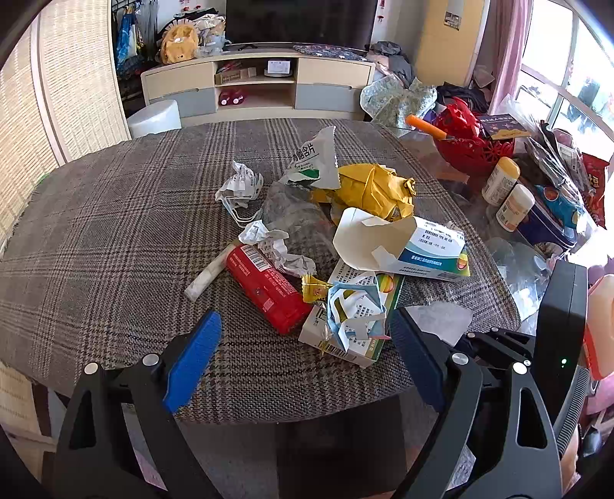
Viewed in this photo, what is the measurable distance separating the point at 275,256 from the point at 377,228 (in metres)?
0.09

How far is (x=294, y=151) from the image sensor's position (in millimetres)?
382

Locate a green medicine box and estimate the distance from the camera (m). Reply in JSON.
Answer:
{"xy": [360, 349], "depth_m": 0.169}

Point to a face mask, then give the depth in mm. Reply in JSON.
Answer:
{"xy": [240, 184], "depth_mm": 259}

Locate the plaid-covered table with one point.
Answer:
(95,245)

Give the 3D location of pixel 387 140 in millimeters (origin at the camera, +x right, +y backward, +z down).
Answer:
(173, -455, -232)

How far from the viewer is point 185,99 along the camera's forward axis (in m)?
1.11

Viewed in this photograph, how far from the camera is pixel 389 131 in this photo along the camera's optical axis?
490 mm

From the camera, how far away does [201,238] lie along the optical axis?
9.84 inches

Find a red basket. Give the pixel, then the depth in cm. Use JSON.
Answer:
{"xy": [471, 142], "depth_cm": 33.9}

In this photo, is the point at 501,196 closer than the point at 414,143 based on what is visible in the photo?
Yes

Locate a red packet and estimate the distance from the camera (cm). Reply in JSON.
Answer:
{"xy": [264, 288], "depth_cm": 19.1}

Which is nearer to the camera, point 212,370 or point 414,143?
point 212,370

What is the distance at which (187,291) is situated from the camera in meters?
0.20

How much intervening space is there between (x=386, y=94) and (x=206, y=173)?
4.844ft

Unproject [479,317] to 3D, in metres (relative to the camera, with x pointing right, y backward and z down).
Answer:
(0.201, -0.214, 0.082)

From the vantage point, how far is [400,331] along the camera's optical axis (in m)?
0.10

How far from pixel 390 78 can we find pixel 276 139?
1.44m

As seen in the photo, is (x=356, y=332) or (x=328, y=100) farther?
(x=328, y=100)

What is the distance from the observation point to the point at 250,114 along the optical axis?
1.31 metres

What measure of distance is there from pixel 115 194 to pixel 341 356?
0.41 m

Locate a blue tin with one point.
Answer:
(552, 223)

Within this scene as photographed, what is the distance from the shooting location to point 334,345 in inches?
6.80
